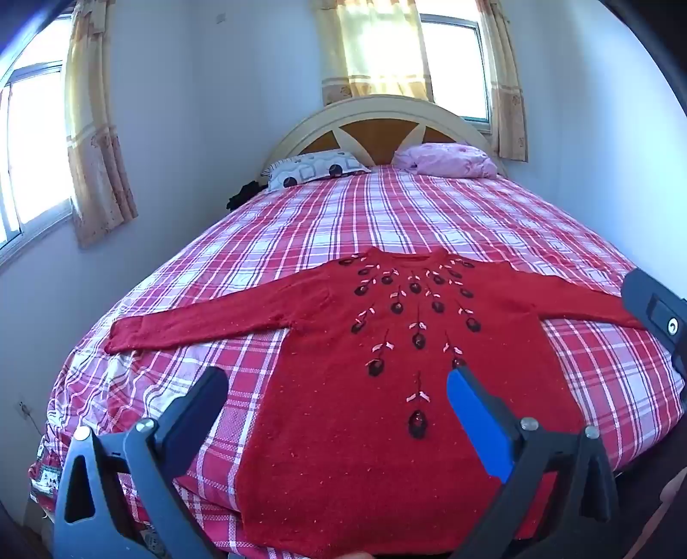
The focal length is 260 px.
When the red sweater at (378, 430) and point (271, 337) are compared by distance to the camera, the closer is the red sweater at (378, 430).
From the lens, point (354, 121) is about 157.6 cm away.
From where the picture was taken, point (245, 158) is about 181.9 cm away.
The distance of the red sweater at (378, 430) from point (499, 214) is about 81.9 cm.
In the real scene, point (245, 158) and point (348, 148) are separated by 81.9 cm, point to point.
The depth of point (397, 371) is 29.1 cm.
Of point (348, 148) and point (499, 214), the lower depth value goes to point (499, 214).
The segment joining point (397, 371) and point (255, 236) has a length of 61.8 cm.
